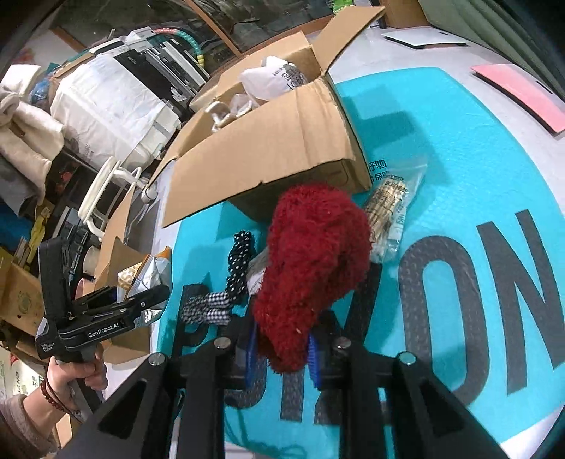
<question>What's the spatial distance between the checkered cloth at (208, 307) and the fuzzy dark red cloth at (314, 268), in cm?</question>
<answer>22.0 centimeters</answer>
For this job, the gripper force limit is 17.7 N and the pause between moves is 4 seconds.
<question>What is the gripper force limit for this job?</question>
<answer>The gripper force limit is 17.7 N.</answer>
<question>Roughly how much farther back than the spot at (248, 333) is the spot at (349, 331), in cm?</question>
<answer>9.6 centimeters</answer>
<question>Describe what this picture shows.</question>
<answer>A black gripper reaches over a cluttered table with a blue lettered surface, with a fuzzy red item at its jaws and other items around it, while a hand holds a black device at the left.</answer>
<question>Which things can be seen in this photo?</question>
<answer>There is an open cardboard box, a fuzzy red item, a black-and-white patterned fabric item, a clear plastic packet, a pink flat item, a black gripper and a hand holding a black device.</answer>
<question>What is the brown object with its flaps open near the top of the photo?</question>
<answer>A cardboard box</answer>
